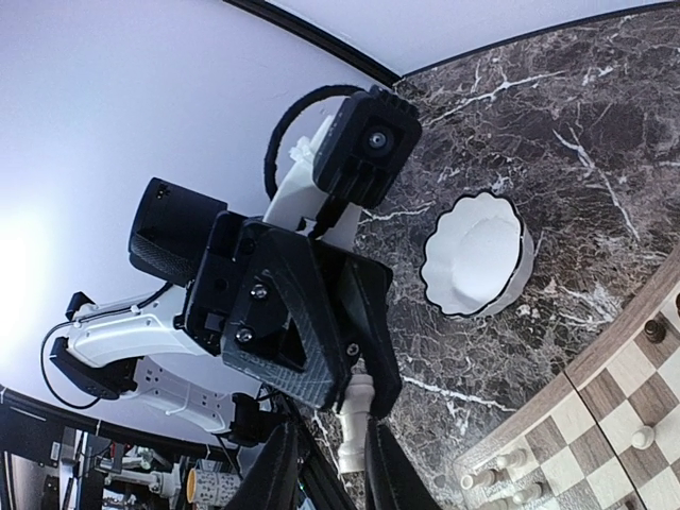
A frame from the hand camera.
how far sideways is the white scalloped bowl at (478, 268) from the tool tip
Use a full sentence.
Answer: Centering the tool tip on the white scalloped bowl at (478, 268) calls for a sideways translation of 16.3 centimeters right.
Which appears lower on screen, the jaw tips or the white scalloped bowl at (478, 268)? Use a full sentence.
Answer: The jaw tips are lower in the image.
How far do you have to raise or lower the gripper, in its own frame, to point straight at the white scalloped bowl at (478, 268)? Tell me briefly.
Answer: Move the gripper 9.0 centimeters down.
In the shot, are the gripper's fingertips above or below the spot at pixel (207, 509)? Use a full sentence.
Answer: In the shot, the gripper's fingertips are above the spot at pixel (207, 509).
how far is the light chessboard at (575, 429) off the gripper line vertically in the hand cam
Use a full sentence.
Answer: The TCP, moving up or down in the tool frame to center on the light chessboard at (575, 429), needs to go 12.3 centimeters down.
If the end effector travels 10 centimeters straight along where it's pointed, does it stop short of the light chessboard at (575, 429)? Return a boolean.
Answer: False
